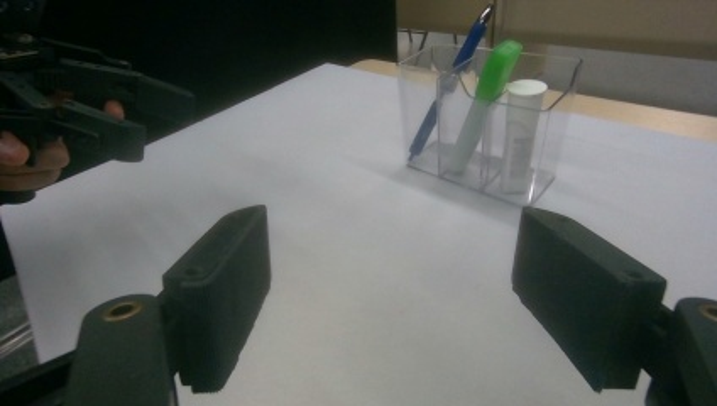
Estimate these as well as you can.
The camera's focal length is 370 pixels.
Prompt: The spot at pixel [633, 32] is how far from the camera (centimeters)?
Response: roughly 126.8 cm

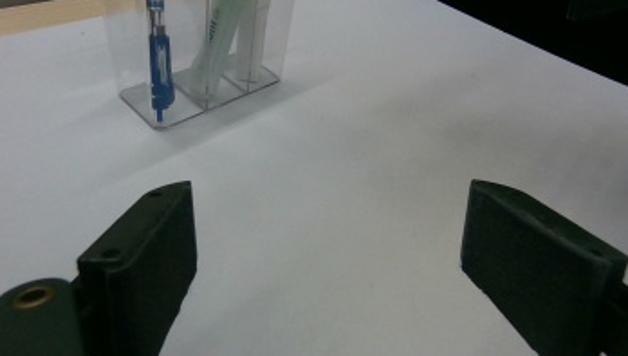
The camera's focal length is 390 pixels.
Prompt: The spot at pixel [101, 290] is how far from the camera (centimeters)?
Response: roughly 6.2 cm

